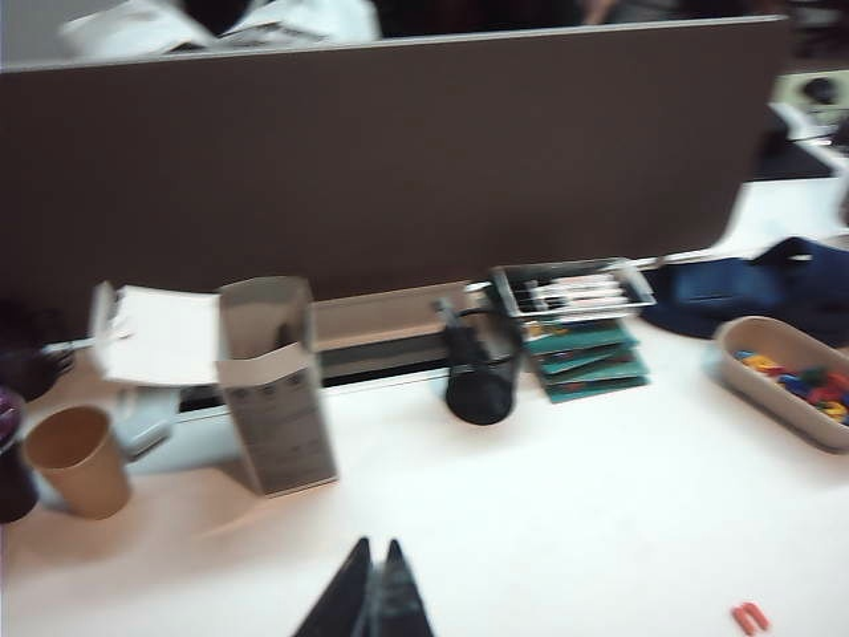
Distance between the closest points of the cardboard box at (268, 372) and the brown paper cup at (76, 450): 11.1cm
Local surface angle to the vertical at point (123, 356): 67°
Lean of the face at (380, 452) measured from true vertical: 90°
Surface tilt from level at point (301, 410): 89°
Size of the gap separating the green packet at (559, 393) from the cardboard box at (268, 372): 26.0cm
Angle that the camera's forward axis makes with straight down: 51°
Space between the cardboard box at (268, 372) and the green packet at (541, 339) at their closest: 25.3cm
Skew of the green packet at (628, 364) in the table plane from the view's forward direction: 80°
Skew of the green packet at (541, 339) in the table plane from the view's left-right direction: 7°
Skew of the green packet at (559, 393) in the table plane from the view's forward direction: 83°
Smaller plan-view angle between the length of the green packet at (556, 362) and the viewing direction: 77°
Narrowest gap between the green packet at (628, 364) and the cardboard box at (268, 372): 26.1cm
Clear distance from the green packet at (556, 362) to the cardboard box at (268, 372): 25.7cm
